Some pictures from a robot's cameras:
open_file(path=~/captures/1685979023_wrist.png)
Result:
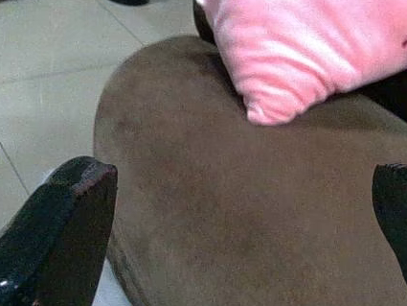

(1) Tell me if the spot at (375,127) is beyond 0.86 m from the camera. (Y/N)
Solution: N
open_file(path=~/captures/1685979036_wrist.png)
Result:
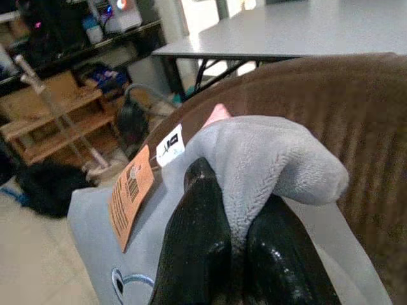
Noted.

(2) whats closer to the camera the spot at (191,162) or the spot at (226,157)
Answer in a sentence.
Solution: Of the spot at (191,162) and the spot at (226,157), the camera is closer to the spot at (226,157).
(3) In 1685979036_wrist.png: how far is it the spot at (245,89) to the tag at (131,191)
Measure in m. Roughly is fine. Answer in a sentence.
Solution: As the crow flies, the spot at (245,89) to the tag at (131,191) is 0.49 m.
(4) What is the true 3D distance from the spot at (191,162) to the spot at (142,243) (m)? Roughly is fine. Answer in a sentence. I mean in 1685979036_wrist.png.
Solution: The direct distance between the spot at (191,162) and the spot at (142,243) works out to 0.06 m.
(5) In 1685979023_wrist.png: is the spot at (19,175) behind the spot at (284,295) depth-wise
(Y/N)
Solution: Y
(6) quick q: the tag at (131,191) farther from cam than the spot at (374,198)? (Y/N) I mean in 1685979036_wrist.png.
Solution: N
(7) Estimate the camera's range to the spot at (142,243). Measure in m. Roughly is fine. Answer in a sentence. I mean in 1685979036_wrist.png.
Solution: In camera coordinates, the spot at (142,243) has a depth of 0.13 m.
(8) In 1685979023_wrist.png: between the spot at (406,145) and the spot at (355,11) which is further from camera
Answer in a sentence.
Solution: Out of the spot at (406,145) and the spot at (355,11), the one further from the camera is the spot at (406,145).
